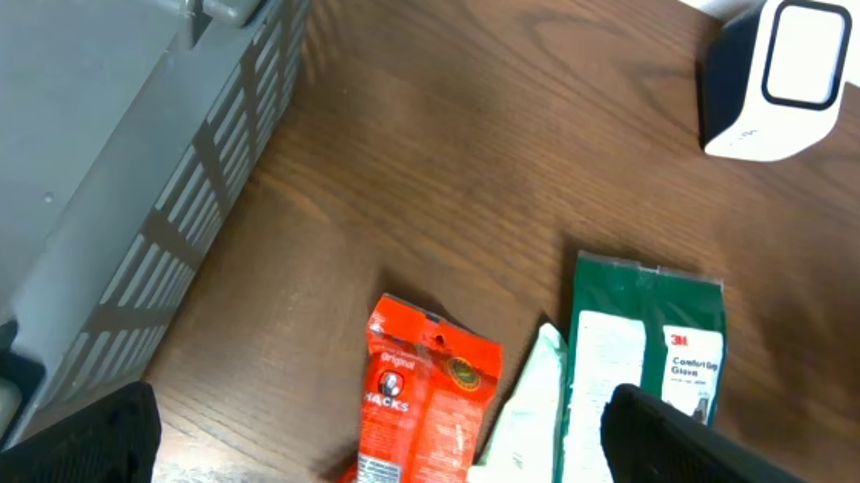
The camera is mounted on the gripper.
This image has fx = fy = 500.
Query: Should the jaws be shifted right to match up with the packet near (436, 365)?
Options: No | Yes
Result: Yes
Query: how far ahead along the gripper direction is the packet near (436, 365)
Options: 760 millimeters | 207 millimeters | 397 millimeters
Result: 207 millimeters
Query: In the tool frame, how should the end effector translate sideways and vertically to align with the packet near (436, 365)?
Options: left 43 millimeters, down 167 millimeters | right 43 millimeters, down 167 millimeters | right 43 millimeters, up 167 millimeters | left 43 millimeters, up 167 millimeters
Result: right 43 millimeters, down 167 millimeters
